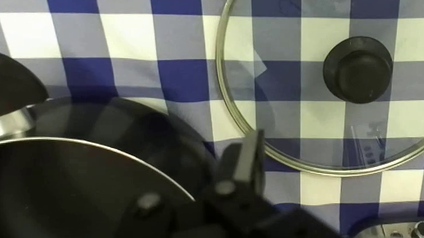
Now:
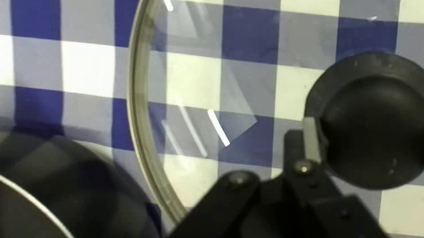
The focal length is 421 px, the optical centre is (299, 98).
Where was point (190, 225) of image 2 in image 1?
on the gripper
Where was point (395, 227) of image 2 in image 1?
[398, 133]
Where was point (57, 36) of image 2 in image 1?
[95, 10]
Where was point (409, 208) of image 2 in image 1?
[408, 118]
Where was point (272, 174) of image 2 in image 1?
[301, 106]
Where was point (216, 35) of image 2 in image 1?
out of view
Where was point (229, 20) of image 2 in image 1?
out of view
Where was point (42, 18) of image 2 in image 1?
out of view
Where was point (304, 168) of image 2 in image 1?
on the gripper
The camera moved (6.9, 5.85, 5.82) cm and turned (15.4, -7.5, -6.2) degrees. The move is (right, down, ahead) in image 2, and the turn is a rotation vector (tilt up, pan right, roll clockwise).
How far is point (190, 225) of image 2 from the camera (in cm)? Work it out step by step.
In image 1: it moves with the camera, so can't triangulate
Depth by eye: about 10.1 cm
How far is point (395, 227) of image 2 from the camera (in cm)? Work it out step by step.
In image 1: (398, 133)
Lens distortion: small
With the camera's turn undone = (398, 133) rotated by (-15.4, 7.5, 6.2) degrees = (456, 272)
Shift in x = 456 - 395 = 61 px
Pixels from centre = 456 - 299 = 157 px
Depth = (focal length * move right - pixels from centre * move ahead) / shift = (421 * 6.9 - 157 * 5.82) / 61 = (2904.9 - 913.74) / 61 = 1991.16 / 61 = 32.6 cm
